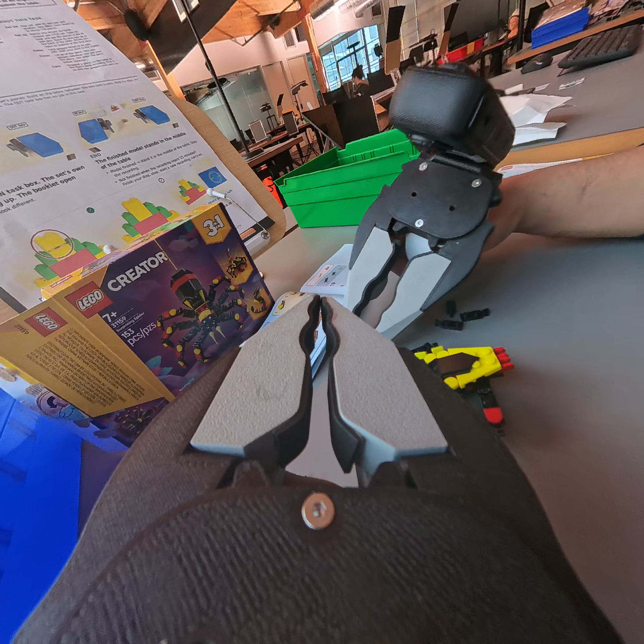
What's the 3D distance the spot at pixel x=449, y=449 to the spot at pixel x=15, y=54? Tell me briefly.
approx 54.2 centimeters
What's the range from the camera to the spot at pixel x=355, y=299? Answer in a sentence.
It's about 22.6 centimeters away.
For this image, determine the depth of the spot at pixel x=15, y=54. Tell me briefly.
29.6 centimeters.
Say the depth of the spot at pixel x=32, y=201. Answer in a sentence.
The spot at pixel x=32, y=201 sits about 26.2 centimeters away.
